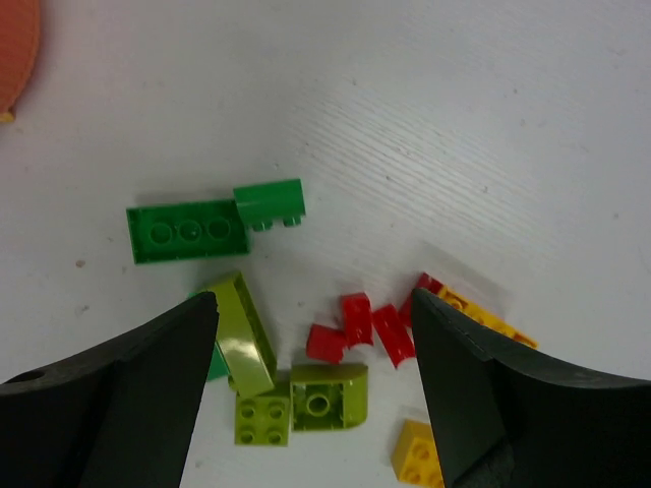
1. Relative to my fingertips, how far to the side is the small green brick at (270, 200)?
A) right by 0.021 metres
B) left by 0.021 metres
B
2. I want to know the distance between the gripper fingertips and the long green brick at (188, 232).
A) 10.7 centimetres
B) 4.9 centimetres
A
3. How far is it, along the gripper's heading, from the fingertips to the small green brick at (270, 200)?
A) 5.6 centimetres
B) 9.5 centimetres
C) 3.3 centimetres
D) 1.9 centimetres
A
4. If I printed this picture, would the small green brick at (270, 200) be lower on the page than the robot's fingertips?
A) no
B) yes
A
